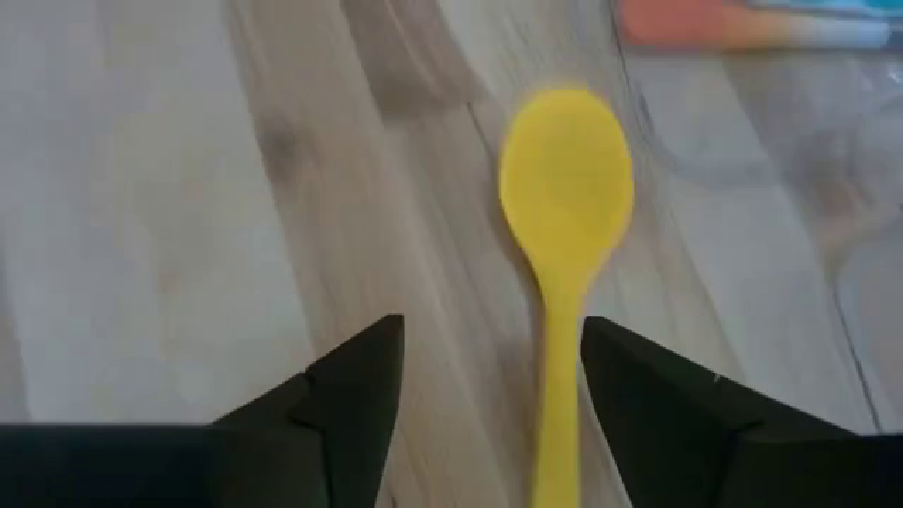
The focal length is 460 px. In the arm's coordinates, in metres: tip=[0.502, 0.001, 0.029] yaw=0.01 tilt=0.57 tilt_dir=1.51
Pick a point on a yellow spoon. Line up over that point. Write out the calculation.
Yellow spoon: at (566, 184)
Going straight down, the gripper lands at: (479, 338)
Gap right in the image ≈ 0.025 m
Gap up in the image ≈ 0.047 m
Image right, in the arm's axes = (cos(yaw), sin(yaw)) = (cos(0.01), sin(0.01)) = (1.000, 0.010)
Image up, in the arm's axes = (-sin(yaw), cos(yaw)) = (-0.010, 1.000)
Move = gap right × image right + gap up × image up = 0.025 × (1.000, 0.010) + 0.047 × (-0.010, 1.000) = (0.025, 0.047) m
Target = tip + move = (0.502, 0.001) + (0.025, 0.047) = (0.527, 0.048) m
Distance to move = √(0.025² + 0.047²) = 0.053 m
Lined up to begin with (within 0.02 m)? 0.053 ≥ 0.02, so no
